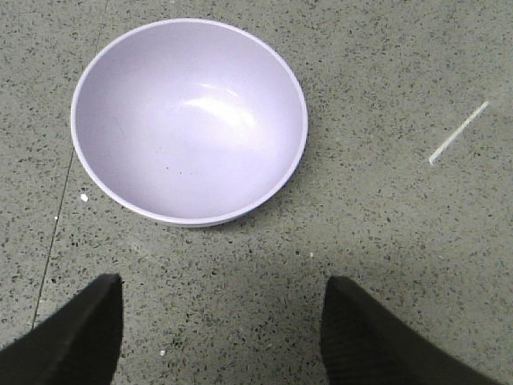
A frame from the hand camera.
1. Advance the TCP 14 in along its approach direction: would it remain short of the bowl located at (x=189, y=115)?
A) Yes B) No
B
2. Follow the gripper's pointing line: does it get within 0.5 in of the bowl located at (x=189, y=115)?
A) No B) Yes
A
